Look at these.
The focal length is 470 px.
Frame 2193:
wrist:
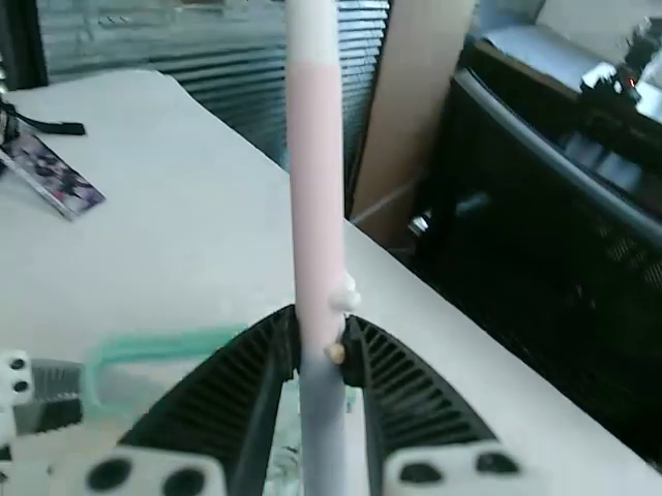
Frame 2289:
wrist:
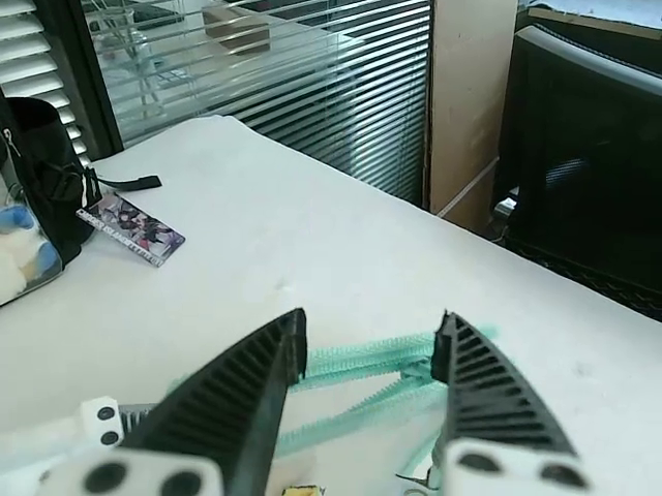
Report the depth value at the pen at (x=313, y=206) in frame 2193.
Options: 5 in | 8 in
5 in
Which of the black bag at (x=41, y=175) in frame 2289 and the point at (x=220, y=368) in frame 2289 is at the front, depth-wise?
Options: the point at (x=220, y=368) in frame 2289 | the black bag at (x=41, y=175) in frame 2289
the point at (x=220, y=368) in frame 2289
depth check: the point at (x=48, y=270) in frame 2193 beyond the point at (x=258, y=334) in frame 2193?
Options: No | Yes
Yes
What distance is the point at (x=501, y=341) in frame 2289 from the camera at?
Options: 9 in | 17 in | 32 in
17 in
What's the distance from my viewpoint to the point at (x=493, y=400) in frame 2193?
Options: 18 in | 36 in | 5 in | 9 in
18 in
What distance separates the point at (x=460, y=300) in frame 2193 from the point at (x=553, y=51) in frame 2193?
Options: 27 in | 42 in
42 in
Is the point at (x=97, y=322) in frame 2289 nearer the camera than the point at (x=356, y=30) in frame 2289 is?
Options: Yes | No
Yes
